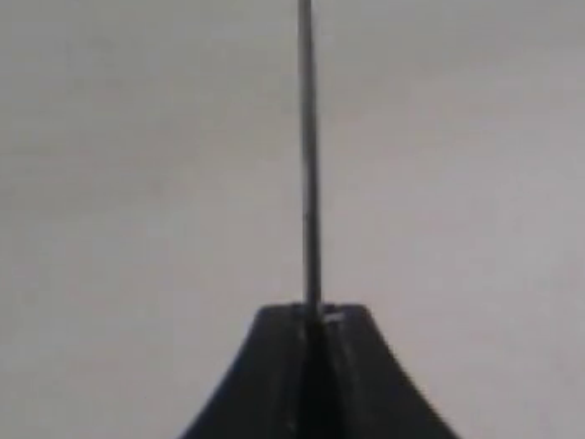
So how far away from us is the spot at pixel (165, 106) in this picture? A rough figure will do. 23 centimeters
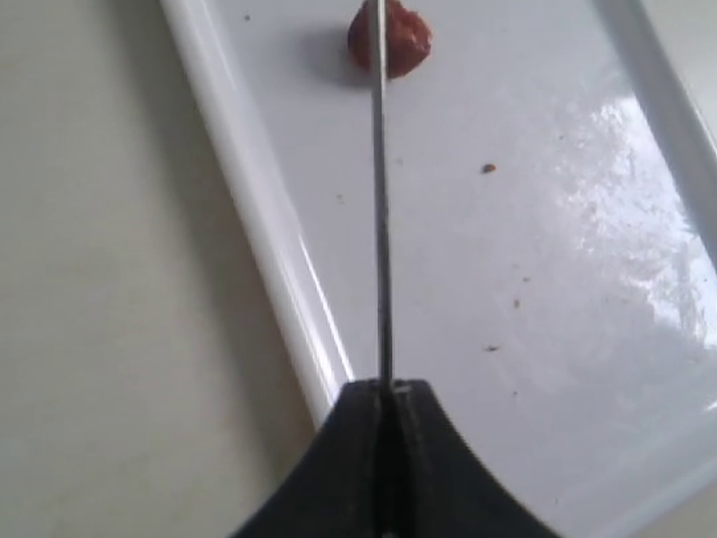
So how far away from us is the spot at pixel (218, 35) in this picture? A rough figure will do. 21 centimeters
